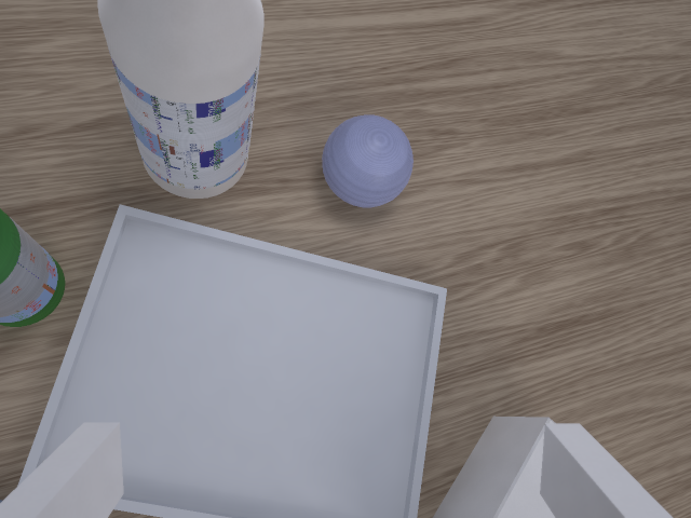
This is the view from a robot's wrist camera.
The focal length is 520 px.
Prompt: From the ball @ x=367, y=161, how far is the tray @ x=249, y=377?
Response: 14.1 centimeters.

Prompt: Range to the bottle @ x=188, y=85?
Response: 21.1 centimeters.

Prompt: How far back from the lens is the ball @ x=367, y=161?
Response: 29.7 centimeters.

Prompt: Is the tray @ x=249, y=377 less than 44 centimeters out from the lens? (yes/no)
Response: Yes.

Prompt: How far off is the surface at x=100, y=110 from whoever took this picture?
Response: 32.4 centimeters.

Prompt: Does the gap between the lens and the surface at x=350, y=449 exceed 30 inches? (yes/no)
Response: No.

